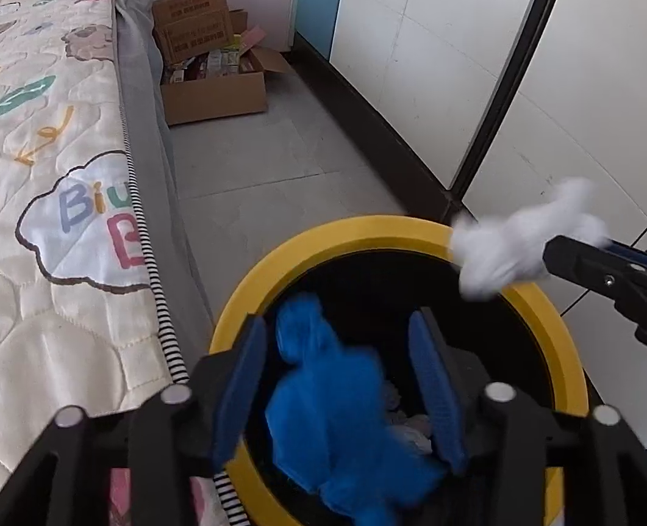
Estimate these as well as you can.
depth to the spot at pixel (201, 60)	119.8 cm.
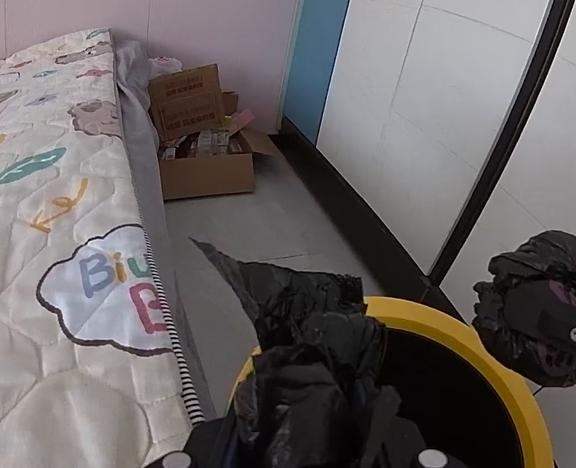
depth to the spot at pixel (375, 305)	31.7 cm.
